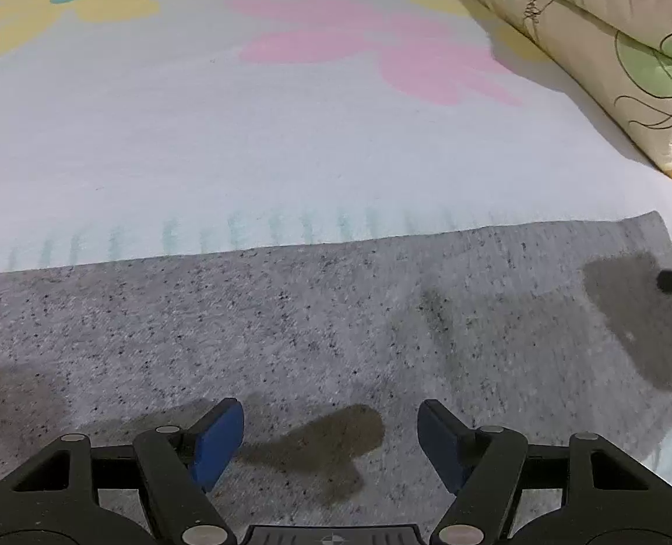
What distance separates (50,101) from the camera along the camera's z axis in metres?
0.259

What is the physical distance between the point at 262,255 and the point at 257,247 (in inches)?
0.70

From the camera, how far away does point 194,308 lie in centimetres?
18.2

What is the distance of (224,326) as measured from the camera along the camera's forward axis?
181mm

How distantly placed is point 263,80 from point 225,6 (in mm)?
162

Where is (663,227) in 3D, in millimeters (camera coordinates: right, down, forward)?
(317, -52, 333)

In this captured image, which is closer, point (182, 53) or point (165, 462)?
point (165, 462)

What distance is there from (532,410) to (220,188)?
207 millimetres

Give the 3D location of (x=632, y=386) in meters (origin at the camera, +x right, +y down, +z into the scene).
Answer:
(0.180, 0.065, 0.211)

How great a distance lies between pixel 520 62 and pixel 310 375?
0.486 m

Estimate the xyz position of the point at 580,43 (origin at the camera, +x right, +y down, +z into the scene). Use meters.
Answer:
(0.314, -0.306, 0.442)

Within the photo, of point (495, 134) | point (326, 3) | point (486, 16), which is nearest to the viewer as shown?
point (495, 134)

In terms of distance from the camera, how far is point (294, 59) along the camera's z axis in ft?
1.113

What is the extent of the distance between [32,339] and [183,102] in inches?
7.72

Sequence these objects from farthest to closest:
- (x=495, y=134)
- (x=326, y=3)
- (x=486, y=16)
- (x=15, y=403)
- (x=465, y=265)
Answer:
(x=486, y=16) > (x=326, y=3) > (x=495, y=134) > (x=465, y=265) > (x=15, y=403)

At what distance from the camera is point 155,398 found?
15.7cm

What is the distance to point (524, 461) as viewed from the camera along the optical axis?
83 mm

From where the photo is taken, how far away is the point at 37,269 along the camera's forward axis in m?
0.174

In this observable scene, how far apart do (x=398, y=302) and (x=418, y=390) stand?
0.045 m

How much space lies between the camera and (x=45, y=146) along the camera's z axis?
0.234 m

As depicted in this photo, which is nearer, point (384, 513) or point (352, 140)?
point (384, 513)

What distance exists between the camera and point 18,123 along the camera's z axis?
24.1 cm
